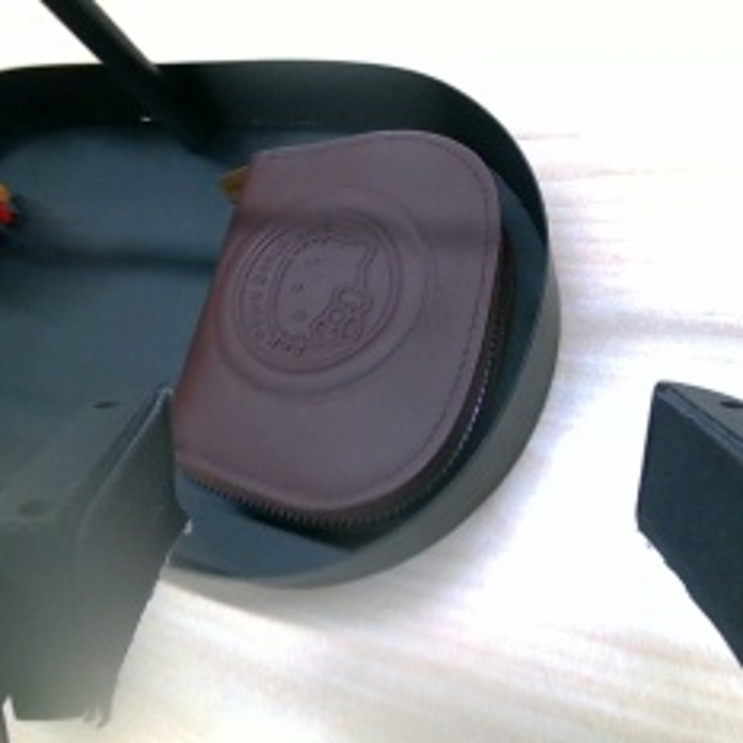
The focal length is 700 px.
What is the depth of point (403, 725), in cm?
16.6
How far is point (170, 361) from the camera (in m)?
0.229
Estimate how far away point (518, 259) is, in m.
0.191
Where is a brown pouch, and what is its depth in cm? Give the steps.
Location: (349, 333)
Edge pixels: (289, 517), (413, 131)
Size in pixels = sqrt((413 - 289)**2 + (517 - 131)**2) = 405 px
True size ~ 10.9 cm
Distance = focal length * true size / size in pixels = 700 * 10.9 / 405 = 18.8 cm
